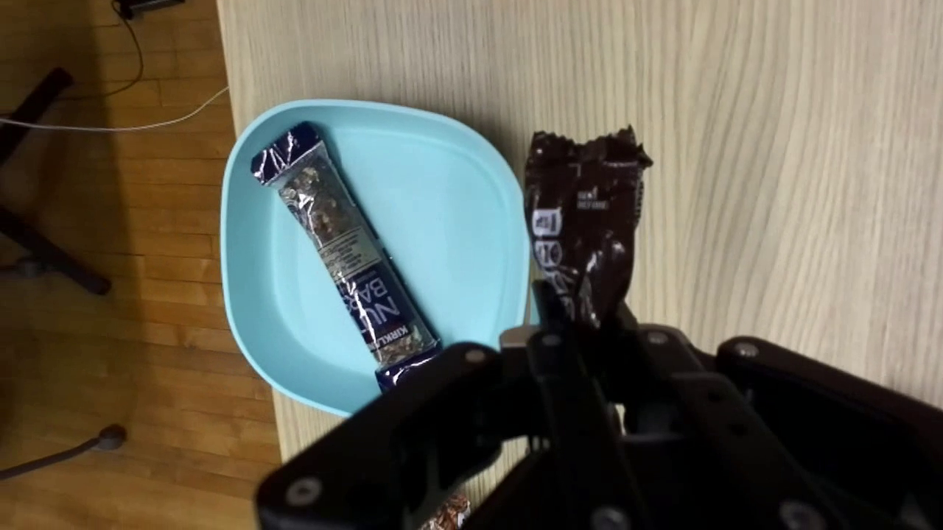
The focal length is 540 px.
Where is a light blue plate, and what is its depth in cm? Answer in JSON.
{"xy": [435, 214], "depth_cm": 31.5}
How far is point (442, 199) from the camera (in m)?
0.312
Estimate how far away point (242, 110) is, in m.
0.347
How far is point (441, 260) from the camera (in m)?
0.320
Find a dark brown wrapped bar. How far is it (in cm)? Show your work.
Location: (586, 214)
Endpoints: (526, 213), (635, 232)
Apparent size = √((635 - 526)² + (232 - 213)²) = 111 px
Real size ≈ 2.7 cm
Distance from the camera = focal length · real size / apparent size = 540 · 2.7 / 111 = 13.1 cm
